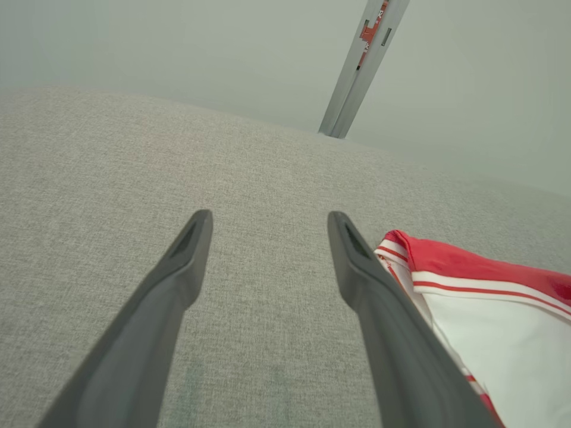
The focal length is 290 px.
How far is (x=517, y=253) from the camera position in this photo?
328mm

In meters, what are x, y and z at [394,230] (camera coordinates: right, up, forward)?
(0.093, -0.014, 0.258)

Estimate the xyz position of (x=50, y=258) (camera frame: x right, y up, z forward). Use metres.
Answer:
(-0.154, -0.029, 0.176)

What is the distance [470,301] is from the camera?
0.23 meters

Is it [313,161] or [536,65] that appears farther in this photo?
[536,65]

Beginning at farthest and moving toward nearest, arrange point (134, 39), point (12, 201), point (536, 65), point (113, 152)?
point (536, 65) → point (134, 39) → point (113, 152) → point (12, 201)

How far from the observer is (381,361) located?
0.07 meters

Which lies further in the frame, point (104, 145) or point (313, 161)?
point (313, 161)

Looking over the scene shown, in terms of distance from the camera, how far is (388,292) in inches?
2.96

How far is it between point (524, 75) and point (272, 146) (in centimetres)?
69.4

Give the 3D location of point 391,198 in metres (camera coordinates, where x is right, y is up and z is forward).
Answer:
(0.118, 0.018, 0.336)

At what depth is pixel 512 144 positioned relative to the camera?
0.80 meters

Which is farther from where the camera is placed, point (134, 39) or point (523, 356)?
point (134, 39)

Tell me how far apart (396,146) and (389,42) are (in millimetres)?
260

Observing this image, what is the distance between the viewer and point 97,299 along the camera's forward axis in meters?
0.17

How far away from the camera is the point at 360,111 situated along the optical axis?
72.3 centimetres

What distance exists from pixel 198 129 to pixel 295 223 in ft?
0.58

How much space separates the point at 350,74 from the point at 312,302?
0.61 m

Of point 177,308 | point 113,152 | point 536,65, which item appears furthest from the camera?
point 536,65

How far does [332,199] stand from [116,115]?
0.27 meters

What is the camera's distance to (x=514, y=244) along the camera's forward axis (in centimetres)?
34.0

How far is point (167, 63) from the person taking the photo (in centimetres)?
62.4

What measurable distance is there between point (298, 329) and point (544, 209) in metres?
0.47
